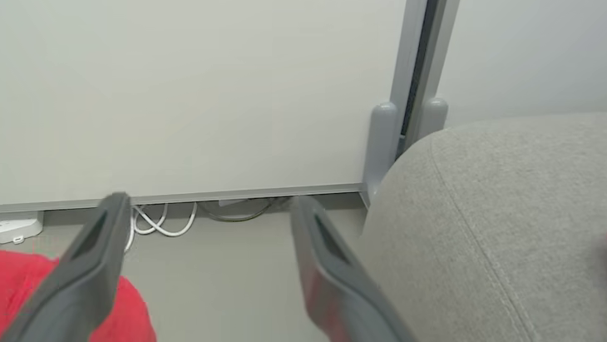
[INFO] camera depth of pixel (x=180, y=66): 588mm
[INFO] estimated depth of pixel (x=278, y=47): 600mm
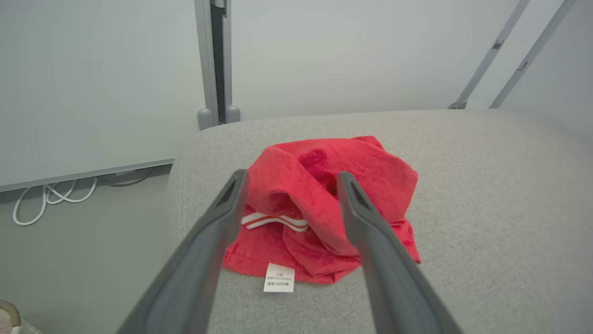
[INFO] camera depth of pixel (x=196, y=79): 557mm
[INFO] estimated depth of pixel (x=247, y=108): 671mm
